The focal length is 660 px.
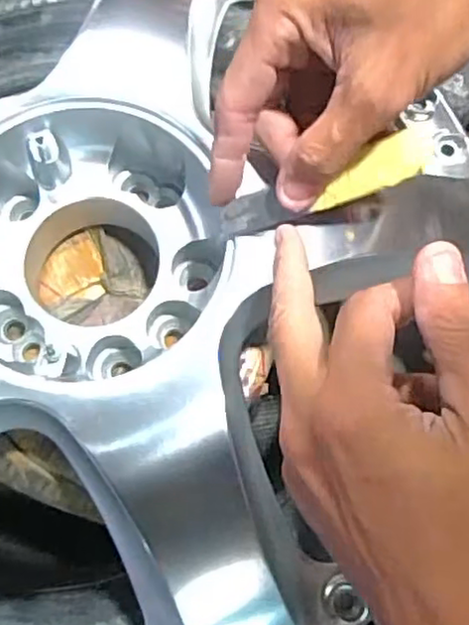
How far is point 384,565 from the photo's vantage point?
0.204m

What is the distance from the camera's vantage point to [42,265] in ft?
1.297

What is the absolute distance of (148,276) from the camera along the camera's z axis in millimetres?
408

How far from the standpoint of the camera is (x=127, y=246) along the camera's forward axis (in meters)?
0.402

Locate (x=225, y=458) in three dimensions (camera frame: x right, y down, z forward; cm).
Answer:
(-0.6, 7.7, 35.3)

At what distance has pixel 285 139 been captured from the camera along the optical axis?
0.305 m

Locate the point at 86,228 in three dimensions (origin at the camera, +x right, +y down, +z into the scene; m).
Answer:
(-0.092, -0.052, 0.399)

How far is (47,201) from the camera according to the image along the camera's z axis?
357mm

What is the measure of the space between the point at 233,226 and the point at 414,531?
167 mm

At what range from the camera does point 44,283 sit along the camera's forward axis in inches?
15.47

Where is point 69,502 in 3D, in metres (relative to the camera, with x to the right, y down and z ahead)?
(-0.090, 0.103, 0.354)

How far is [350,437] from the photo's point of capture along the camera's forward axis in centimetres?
20.9

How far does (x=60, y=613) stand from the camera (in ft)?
1.225
